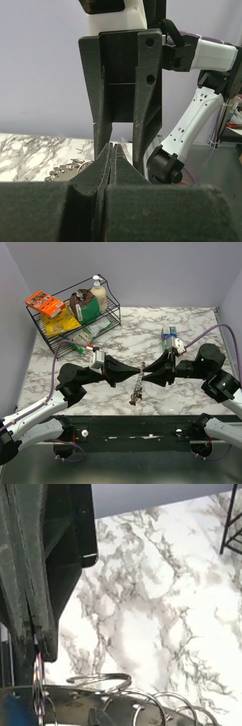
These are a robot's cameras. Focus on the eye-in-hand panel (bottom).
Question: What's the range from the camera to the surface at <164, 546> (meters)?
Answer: 0.725 meters

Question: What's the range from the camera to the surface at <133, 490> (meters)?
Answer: 0.804 meters

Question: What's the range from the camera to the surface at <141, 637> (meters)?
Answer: 0.599 meters

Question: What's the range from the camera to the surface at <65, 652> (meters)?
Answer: 0.589 meters

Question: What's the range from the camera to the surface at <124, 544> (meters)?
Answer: 0.737 meters

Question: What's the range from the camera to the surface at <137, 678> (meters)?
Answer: 0.553 meters

